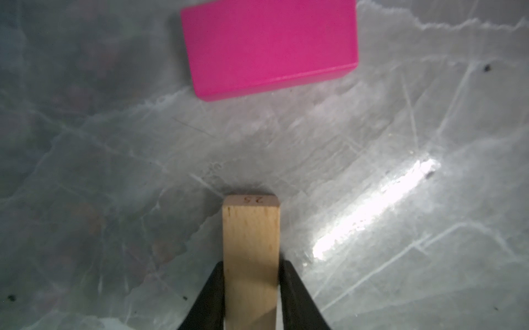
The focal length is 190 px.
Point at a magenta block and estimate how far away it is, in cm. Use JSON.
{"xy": [269, 46], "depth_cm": 6.5}
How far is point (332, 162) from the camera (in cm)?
8.5
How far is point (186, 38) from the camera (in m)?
0.066
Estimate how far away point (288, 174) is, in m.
0.087
